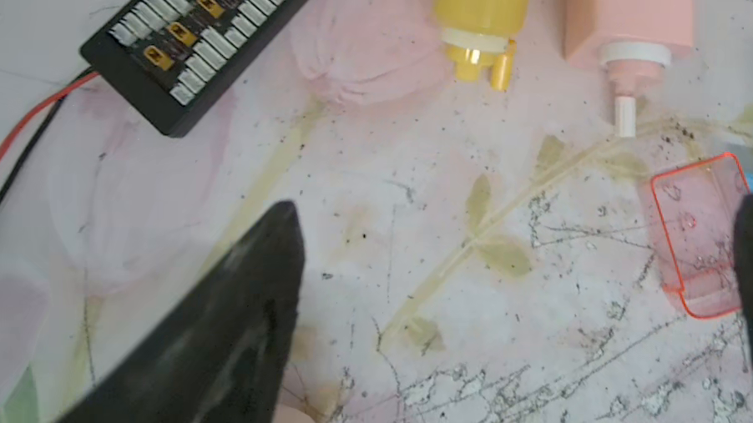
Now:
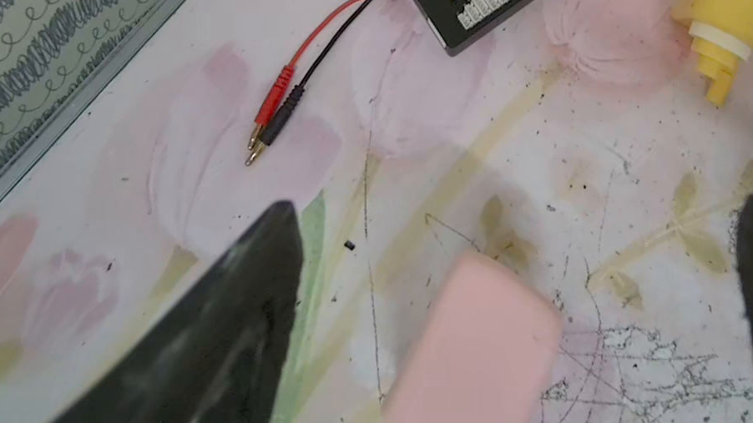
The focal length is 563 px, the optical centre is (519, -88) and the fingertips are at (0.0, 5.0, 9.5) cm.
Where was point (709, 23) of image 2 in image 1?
[454, 27]
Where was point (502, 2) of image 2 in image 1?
[228, 55]
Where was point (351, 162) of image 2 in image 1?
[65, 315]
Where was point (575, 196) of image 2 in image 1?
[354, 251]
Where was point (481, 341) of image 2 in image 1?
out of view
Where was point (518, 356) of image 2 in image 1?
out of view
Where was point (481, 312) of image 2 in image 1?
out of view
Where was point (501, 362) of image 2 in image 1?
out of view
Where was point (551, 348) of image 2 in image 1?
out of view
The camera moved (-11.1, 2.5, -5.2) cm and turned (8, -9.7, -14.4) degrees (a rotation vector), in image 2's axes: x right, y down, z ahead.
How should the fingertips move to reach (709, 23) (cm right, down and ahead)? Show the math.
Same point in image 1: (454, 27)
Lens distortion: small
Without the rotation = (454, 27) rotated by (-8, 9.7, 14.4) degrees = (511, 101)
Parallax in x = 511 - 709 = -198 px
Pixels from centre = 511 - 519 = -8 px
Depth = (focal length × move right - pixels from centre × move ahead) / parallax = (563 × (-11.1) - (-8) × (-5.2)) / (-198) = (-6249.3 - 41.6) / (-198) = -6290.9 / (-198) = 31.8 cm
Right of the camera ≈ 10.7 cm
Down from the camera ≈ 5.9 cm
From the fingertips = (right, down, depth) - fingertips = (10.7, 5.9, 31.8) - (0.0, 5.0, 9.5) = (10.7, 0.9, 22.3) cm
If I closed now, would that point be between the fingertips? no
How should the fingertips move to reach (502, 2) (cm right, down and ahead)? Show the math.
Same point in image 1: (228, 55)
Lens distortion: small
Without the rotation = (228, 55) rotated by (-8, 9.7, 14.4) degrees = (297, 63)
Parallax in x = 297 - 502 = -205 px
Pixels from centre = 297 - 519 = -222 px
Depth = (focal length × move right - pixels from centre × move ahead) / parallax = (563 × (-11.1) - (-222) × (-5.2)) / (-205) = (-6249.3 - 1154.4) / (-205) = -7403.7 / (-205) = 36.1 cm
Right of the camera ≈ -1.1 cm
Down from the camera ≈ 5.4 cm
From the fingertips = (right, down, depth) - fingertips = (-1.1, 5.4, 36.1) - (0.0, 5.0, 9.5) = (-1.1, 0.4, 26.6) cm
If I closed now, would that point be between the fingertips? no
